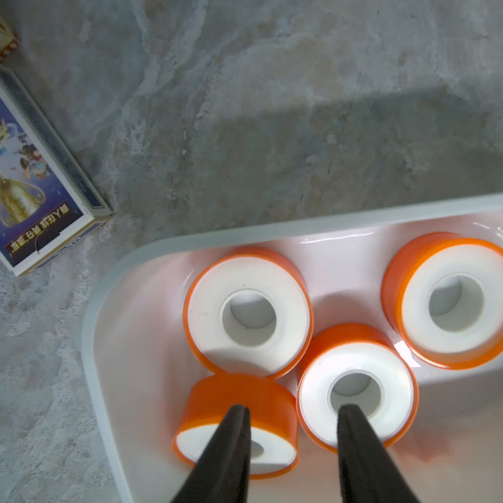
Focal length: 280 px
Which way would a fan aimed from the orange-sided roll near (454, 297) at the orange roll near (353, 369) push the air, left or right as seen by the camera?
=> left
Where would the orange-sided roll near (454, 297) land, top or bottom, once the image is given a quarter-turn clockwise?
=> bottom
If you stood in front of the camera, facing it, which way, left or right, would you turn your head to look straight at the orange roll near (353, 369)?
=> left
